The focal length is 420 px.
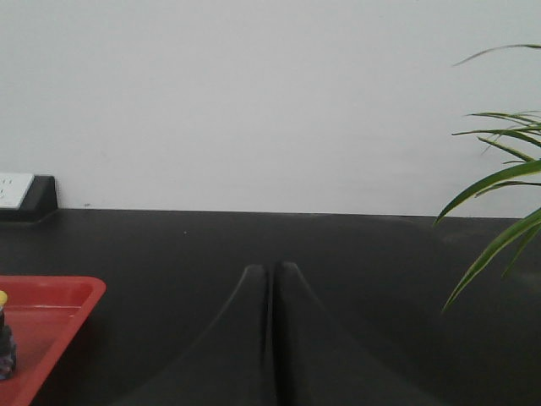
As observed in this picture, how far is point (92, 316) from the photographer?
1.604 ft

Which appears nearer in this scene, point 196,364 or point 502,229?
point 196,364

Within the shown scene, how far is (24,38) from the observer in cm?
78.1

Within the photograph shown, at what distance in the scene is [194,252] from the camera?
67.3 centimetres

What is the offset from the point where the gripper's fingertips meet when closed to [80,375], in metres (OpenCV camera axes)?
(-0.174, 0.143, 0.271)

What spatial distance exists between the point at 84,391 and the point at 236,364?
0.37 meters

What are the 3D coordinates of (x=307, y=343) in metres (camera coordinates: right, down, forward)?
(0.007, 0.028, 0.077)

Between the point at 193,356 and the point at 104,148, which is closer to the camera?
the point at 193,356

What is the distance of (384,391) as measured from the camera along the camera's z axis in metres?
0.06

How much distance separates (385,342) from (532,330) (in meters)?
0.18

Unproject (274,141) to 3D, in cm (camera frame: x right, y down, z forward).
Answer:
(1.2, -9.8, 84.6)

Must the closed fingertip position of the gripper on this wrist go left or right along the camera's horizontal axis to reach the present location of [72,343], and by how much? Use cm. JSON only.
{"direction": "left", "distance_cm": 20.4}

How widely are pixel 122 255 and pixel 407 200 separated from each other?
579mm

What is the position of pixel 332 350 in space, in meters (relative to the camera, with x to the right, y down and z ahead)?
(0.011, 0.029, 0.075)

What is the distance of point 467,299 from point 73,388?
1.549ft

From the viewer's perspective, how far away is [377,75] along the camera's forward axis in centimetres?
81.4

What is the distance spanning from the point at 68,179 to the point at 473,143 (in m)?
0.83

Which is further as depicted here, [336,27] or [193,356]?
[336,27]

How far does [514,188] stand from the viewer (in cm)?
88.3

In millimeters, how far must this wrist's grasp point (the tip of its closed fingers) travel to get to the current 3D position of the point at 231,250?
572

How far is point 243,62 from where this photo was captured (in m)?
0.80

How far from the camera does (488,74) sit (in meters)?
0.82

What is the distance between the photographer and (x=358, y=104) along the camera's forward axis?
828 millimetres

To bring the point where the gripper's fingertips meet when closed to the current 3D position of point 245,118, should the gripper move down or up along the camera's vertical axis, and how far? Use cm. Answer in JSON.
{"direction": "up", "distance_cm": 17.1}

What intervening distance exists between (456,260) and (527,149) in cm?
35.2

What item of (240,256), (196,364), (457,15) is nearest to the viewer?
(196,364)

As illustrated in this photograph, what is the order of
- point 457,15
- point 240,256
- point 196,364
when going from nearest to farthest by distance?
point 196,364 → point 240,256 → point 457,15
